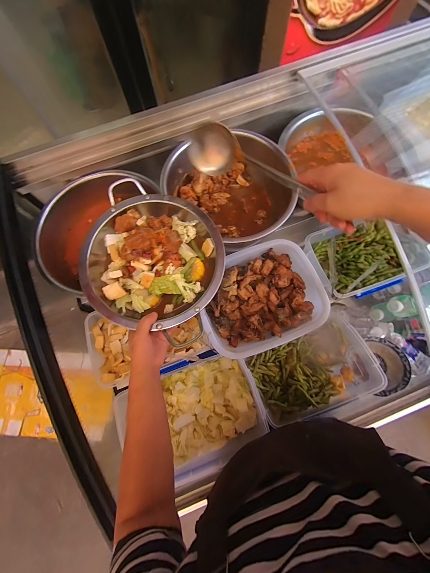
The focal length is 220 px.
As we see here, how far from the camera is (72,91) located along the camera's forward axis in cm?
140.4

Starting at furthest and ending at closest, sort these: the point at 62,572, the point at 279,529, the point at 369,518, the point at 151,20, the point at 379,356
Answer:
the point at 151,20 > the point at 62,572 > the point at 379,356 > the point at 279,529 > the point at 369,518

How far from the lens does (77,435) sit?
430 mm

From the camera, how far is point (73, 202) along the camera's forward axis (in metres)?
0.59

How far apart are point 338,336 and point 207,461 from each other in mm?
486

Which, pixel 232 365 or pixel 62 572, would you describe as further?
pixel 62 572

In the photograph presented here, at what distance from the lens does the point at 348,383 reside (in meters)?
0.60

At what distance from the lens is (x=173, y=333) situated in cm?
61.3

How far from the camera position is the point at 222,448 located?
619 mm

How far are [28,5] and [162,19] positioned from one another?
775 millimetres

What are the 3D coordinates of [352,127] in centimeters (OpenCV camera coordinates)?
(37.9, -43.7, 61.6)

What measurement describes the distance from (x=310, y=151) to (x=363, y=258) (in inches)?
13.84

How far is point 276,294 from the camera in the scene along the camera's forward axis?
607 millimetres

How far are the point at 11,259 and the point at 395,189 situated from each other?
625mm

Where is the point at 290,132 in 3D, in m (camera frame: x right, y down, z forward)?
(0.212, -0.431, 0.625)

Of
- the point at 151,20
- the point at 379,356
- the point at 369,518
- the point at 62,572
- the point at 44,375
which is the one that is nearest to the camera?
the point at 369,518

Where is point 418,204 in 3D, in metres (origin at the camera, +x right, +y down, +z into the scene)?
(0.207, -0.083, 0.228)

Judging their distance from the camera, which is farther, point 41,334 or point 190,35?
point 190,35

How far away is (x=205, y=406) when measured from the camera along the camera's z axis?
0.65 meters

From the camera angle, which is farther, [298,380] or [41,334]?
[298,380]

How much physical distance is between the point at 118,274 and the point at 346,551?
1.490ft

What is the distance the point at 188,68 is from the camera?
1.60 metres

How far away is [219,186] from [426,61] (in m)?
1.05
